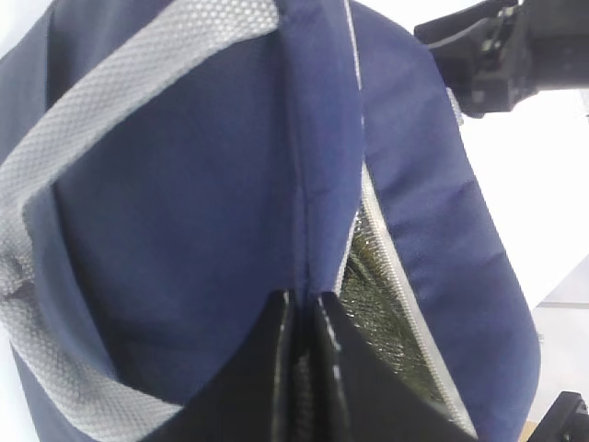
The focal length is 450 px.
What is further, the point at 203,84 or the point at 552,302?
the point at 552,302

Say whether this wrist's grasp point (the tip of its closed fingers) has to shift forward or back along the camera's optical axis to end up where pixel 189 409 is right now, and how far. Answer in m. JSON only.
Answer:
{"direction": "back", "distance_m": 0.052}

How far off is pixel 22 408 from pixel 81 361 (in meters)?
0.161

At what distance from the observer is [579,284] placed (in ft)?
2.918

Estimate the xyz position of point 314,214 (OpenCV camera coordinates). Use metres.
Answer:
(0.005, 0.002, 0.110)

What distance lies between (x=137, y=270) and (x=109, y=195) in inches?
0.89

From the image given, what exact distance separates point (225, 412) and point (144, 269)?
2.80 inches

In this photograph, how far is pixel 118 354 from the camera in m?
0.135

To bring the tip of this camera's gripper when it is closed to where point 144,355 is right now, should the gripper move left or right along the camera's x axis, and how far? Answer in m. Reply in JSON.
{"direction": "left", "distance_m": 0.047}

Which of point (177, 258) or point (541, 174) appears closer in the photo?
point (177, 258)

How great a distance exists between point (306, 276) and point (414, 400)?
0.043 meters

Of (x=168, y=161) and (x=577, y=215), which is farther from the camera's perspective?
(x=577, y=215)

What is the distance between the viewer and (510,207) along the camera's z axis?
605 millimetres

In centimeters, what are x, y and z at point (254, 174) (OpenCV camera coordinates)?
(-1.1, -0.8, 11.9)

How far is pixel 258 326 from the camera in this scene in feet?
0.316

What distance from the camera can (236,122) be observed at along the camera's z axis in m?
0.118

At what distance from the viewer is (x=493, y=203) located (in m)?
0.582

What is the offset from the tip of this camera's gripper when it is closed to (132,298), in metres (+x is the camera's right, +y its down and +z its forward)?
(-0.049, -0.005, 0.011)

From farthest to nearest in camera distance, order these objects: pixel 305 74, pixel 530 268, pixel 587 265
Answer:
pixel 587 265
pixel 530 268
pixel 305 74

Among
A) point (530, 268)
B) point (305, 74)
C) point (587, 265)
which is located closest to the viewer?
point (305, 74)

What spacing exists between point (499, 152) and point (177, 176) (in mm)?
572

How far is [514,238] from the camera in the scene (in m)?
0.603

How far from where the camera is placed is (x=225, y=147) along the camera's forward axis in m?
0.120

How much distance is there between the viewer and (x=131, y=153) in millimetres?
124

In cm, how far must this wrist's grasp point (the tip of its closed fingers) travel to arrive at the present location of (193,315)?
3.1

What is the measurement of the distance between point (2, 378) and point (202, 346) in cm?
18.6

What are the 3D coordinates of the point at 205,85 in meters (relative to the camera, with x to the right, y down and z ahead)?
(-0.023, -0.031, 0.118)
